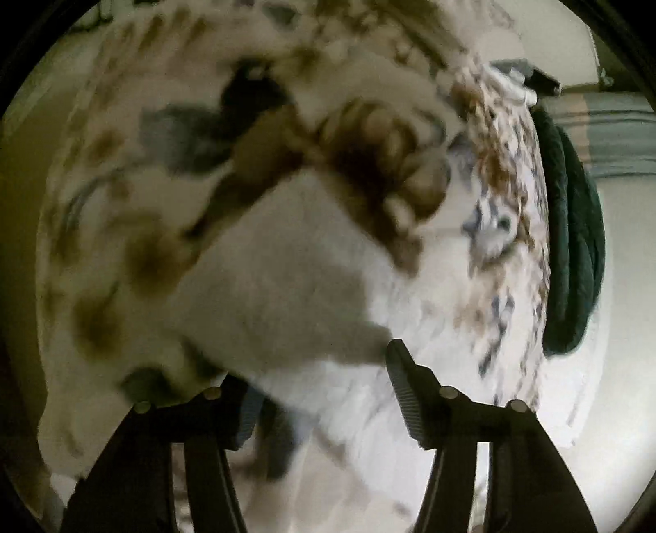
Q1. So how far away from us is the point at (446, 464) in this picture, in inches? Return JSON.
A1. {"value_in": 1.8}

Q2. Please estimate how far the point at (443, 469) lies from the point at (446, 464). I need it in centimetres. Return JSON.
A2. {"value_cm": 0.2}

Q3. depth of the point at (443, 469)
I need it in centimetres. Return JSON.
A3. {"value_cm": 4.4}

